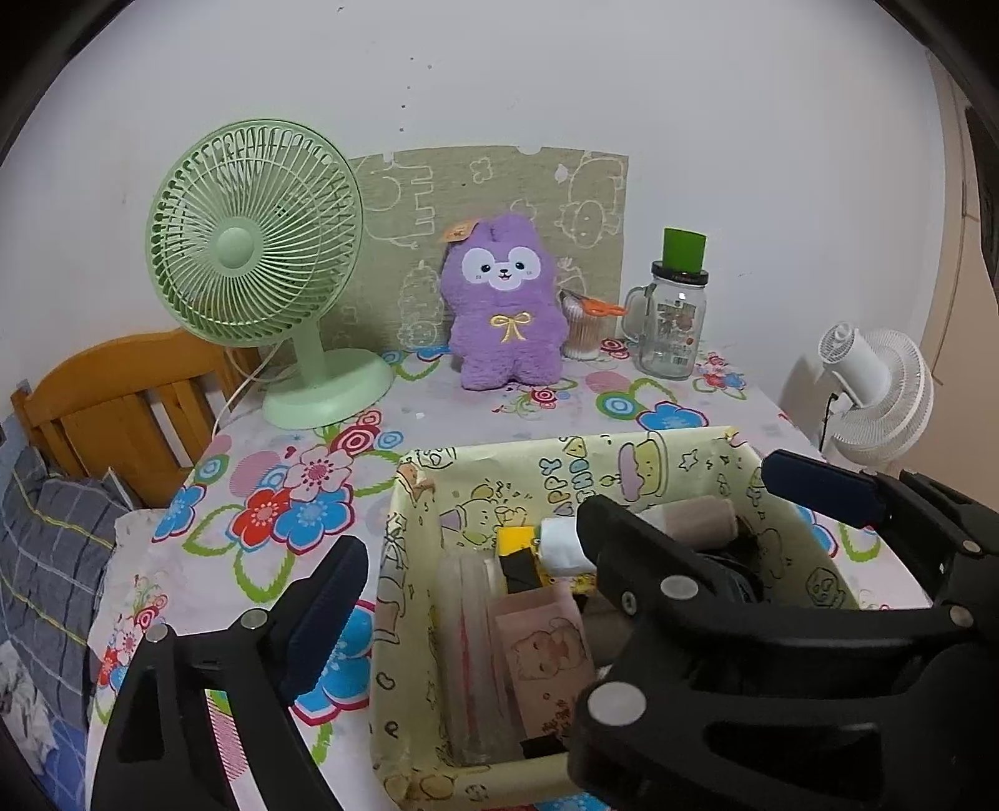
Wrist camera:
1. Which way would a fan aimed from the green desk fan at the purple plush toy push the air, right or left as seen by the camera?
right
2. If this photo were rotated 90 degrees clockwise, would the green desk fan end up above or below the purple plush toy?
above
